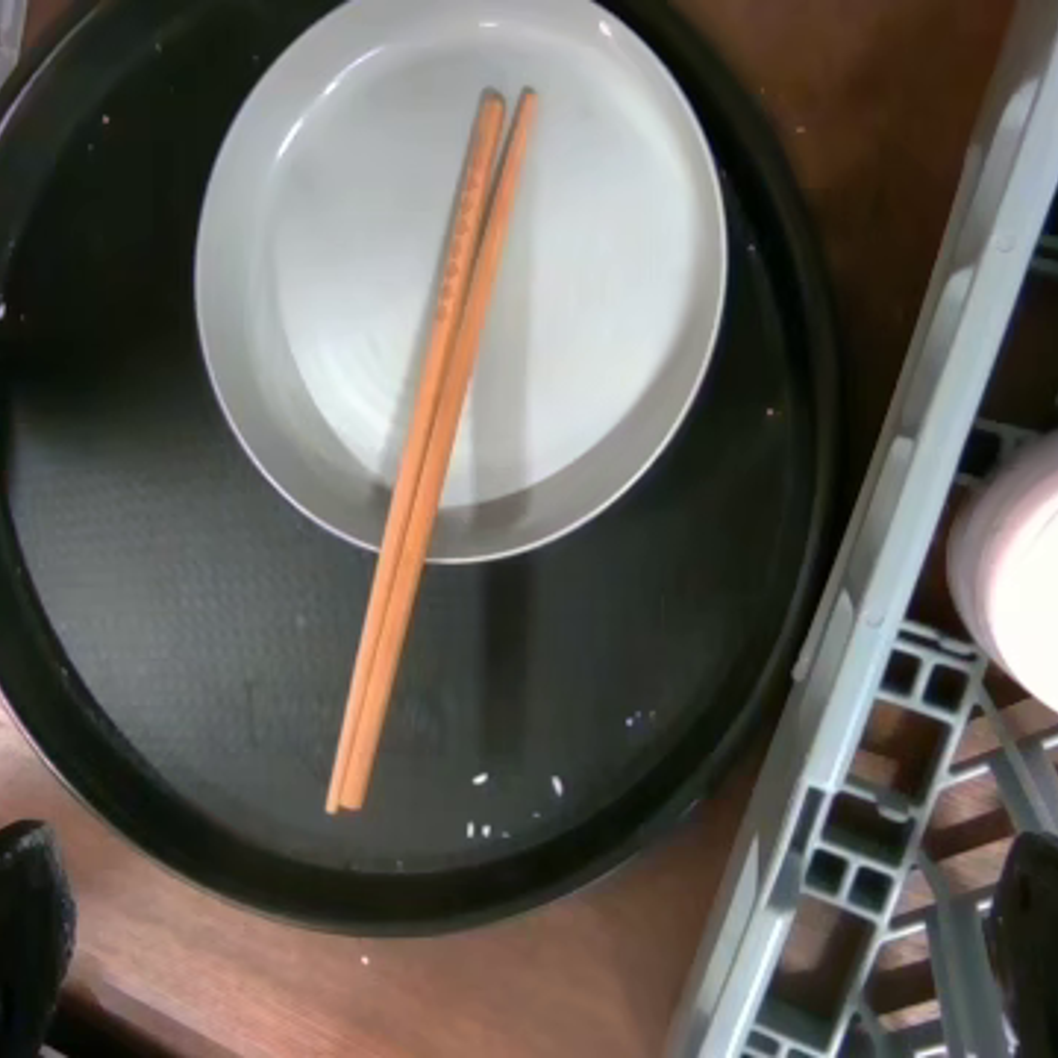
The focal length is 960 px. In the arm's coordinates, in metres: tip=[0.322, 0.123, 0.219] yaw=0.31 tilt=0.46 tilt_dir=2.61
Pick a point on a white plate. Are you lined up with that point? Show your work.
White plate: pixel (333, 180)
Spot straight below the gripper: (743, 579)
Offset right in the picture ≈ -0.145 m
Offset up in the picture ≈ 0.135 m
Picture right, in the arm's axes = (cos(yaw), sin(yaw)) = (cos(0.31), sin(0.31)) = (0.952, 0.305)
Picture up, in the arm's axes = (-sin(yaw), cos(yaw)) = (-0.305, 0.952)
Move = offset right · picture right + offset up · picture up = -0.145 · (0.952, 0.305) + 0.135 · (-0.305, 0.952) = (-0.179, 0.084) m
New position = tip + move = (0.322, 0.123) + (-0.179, 0.084) = (0.143, 0.207) m
Distance to move = √((-0.179)² + 0.084²) = 0.198 m
Lined up (within 0.02 m)? 0.198 ≥ 0.02, so no
